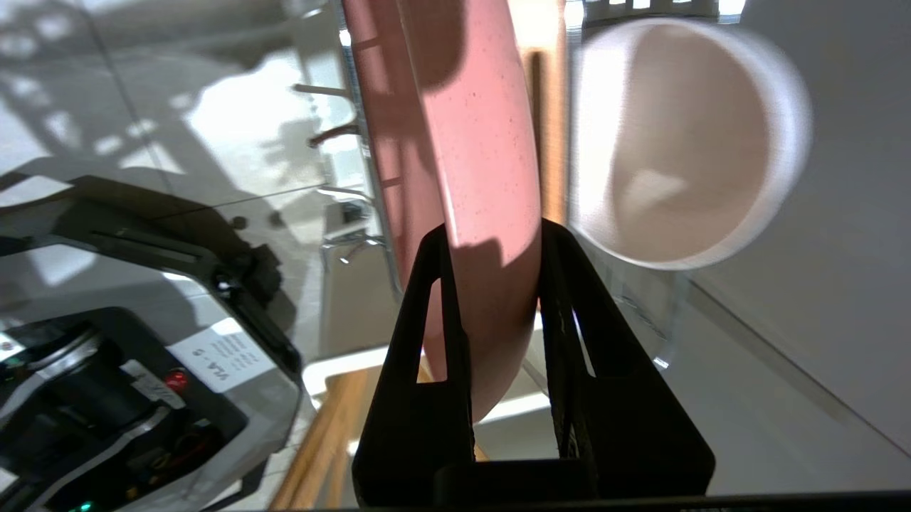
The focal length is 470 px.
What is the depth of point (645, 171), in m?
0.241
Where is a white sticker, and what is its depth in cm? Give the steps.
Location: (219, 353)
Edges: (191, 372), (254, 341)
Apparent size = sqrt((254 - 191)^2 + (372 - 341)^2) = 70 px
Physical size: about 9.7 cm
Depth = focal length * physical size / apparent size = 470 * 9.7 / 70 = 65.1 cm
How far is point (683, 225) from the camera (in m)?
0.223
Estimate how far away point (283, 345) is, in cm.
69.4
